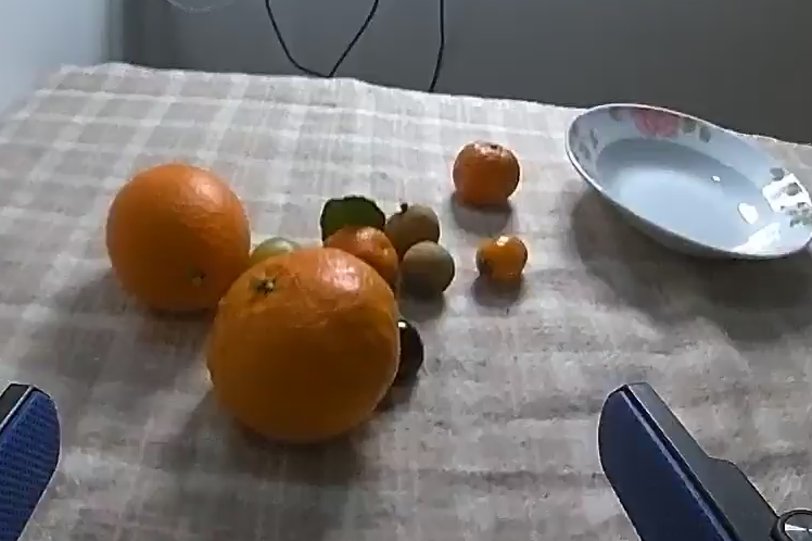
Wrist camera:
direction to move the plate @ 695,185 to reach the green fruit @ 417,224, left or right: left
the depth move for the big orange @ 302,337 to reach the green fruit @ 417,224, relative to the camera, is farther
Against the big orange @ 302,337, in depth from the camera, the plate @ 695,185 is farther.
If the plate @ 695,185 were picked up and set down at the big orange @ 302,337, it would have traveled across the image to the left.
